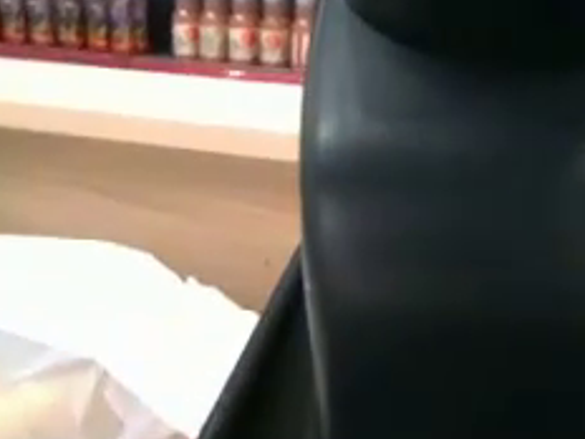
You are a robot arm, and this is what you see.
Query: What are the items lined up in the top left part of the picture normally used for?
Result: Holding drinks or other liquids
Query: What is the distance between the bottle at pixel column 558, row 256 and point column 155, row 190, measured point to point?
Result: Approximately 0.620 m.
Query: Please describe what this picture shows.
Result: A large, smooth black object fills the right side of the view, with rows of bottles on a red-edged shelf at the top left and a bright white, crumpled-looking material with a clear plastic-like area at the lower left.
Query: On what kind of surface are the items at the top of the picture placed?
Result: A shelf with a red edge
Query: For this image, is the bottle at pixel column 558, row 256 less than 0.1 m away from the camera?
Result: Yep.
